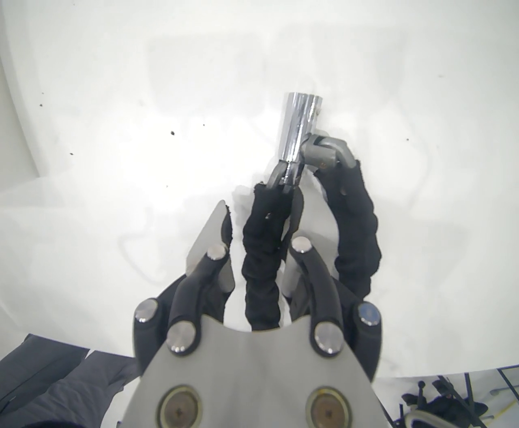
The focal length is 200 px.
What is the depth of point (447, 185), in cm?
12.1
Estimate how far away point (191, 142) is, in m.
0.128
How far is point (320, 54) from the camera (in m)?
0.101
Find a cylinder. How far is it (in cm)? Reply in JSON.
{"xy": [301, 110], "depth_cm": 10.6}
